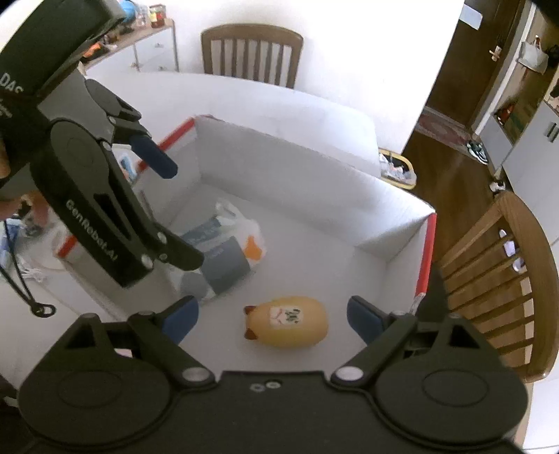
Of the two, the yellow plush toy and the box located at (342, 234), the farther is the box.
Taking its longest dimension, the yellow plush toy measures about 0.072 metres.
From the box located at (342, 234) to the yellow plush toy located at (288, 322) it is 0.136 metres.
